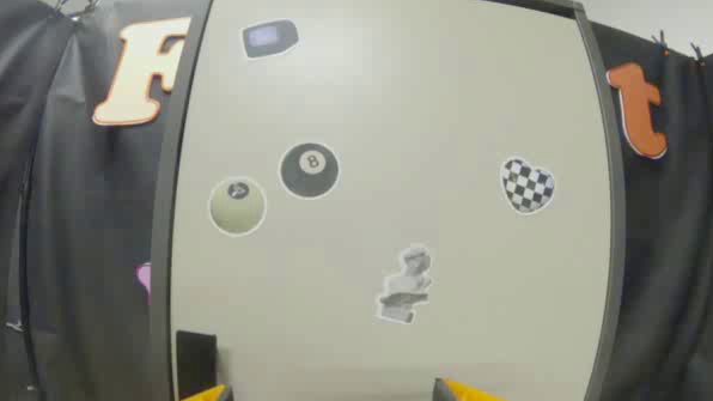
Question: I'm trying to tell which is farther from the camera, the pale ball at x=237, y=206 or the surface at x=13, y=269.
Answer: The surface at x=13, y=269

